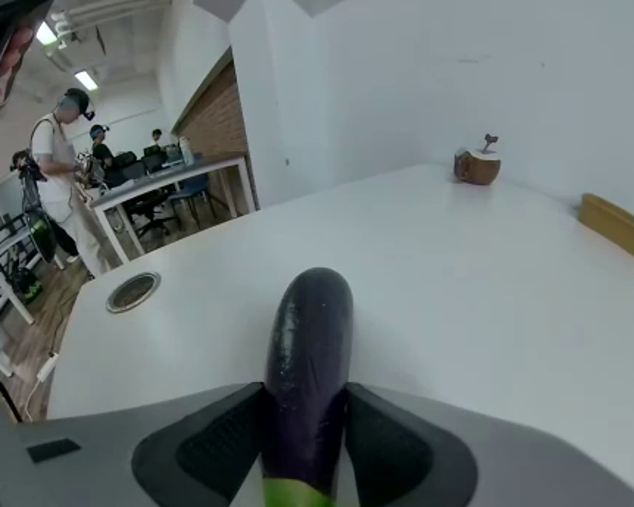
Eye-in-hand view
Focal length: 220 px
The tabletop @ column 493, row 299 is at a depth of 15.9 cm.
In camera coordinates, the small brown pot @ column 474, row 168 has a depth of 40.2 cm.
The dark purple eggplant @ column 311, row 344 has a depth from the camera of 10.2 cm.
